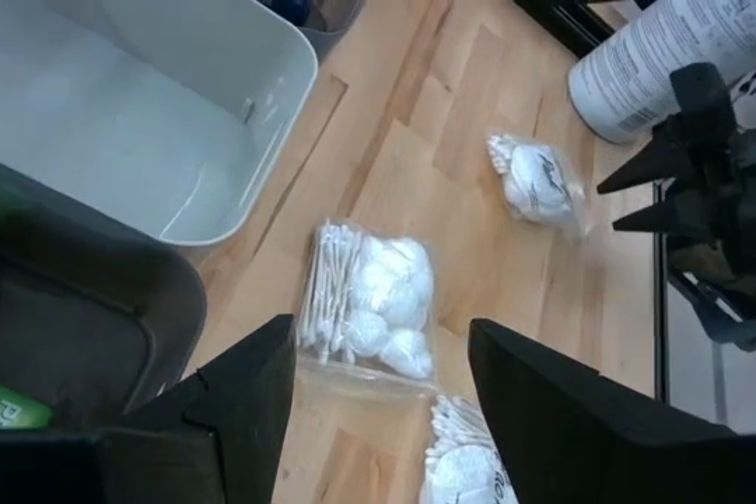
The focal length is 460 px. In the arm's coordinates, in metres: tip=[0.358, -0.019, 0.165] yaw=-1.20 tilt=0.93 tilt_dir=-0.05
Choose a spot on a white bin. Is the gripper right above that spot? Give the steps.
White bin: at (129, 97)
Going straight down, the gripper lands at: (218, 414)
Offset right in the picture ≈ -0.077 m
Offset up in the picture ≈ 0.171 m
Picture right, in the arm's axes = (cos(yaw), sin(yaw)) = (cos(-1.20), sin(-1.20)) = (0.362, -0.932)
Picture up, in the arm's axes = (-sin(yaw), cos(yaw)) = (0.932, 0.362)
Move = offset right * picture right + offset up * picture up = -0.077 * (0.362, -0.932) + 0.171 * (0.932, 0.362) = (0.131, 0.134) m
Goal = tip + move = (0.358, -0.019) + (0.131, 0.134) = (0.489, 0.115) m
Distance to move = sqrt(0.131^2 + 0.134^2) = 0.187 m
Lined up (within 0.02 m)? 0.187 >= 0.02, so no
